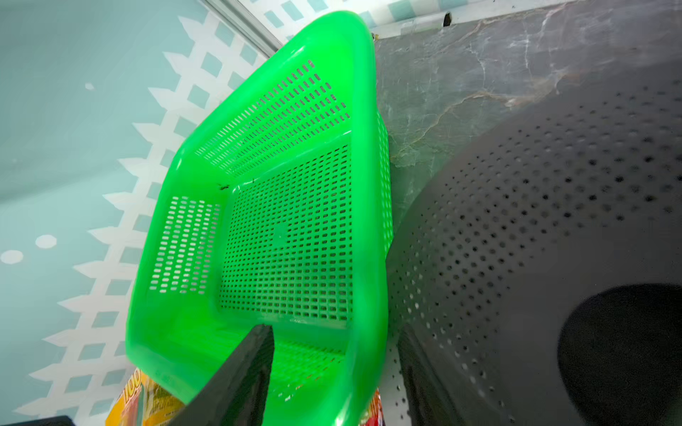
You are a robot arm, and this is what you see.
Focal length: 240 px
Check the wrist cam and decide if the hand goes up or down to aim at the dark grey perforated spool. Answer: up
what's the side-to-side gap from the fingers to the basket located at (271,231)
(in centimetres) Answer: left 9.0
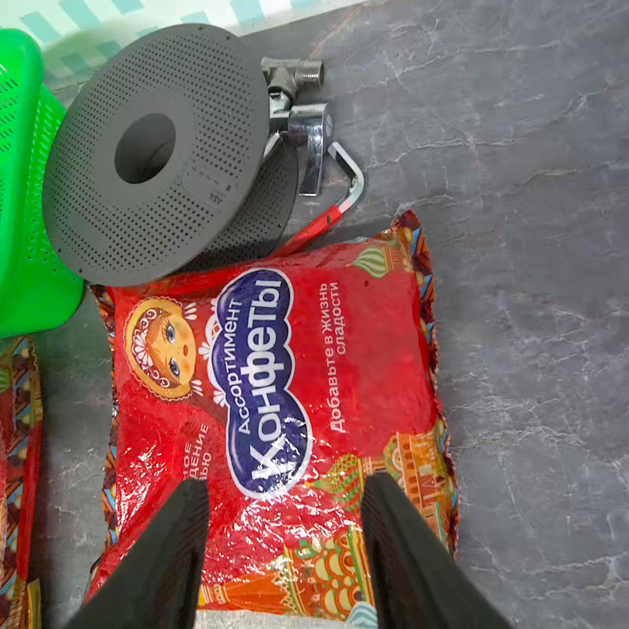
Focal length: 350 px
Check the wrist cam and decide if the hand goes up or down to aim at the dark grey perforated spool located at (158,147). Answer: up
what's the side-to-side gap from the fingers to the dark grey perforated spool located at (158,147)
(in centimetres) Answer: left 10.7
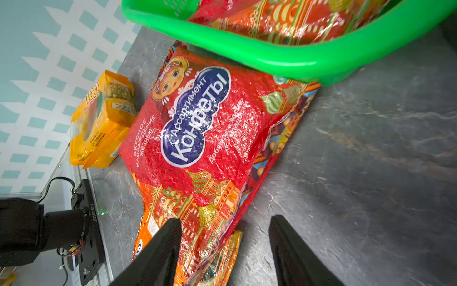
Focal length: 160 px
Check the wrist cam and decide if the hand goes up or down to aim at the green basket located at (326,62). Answer: up
what's the side-to-side gap from the fingers to the red bag located at (215,124)
(in centimetres) Answer: left 1.2
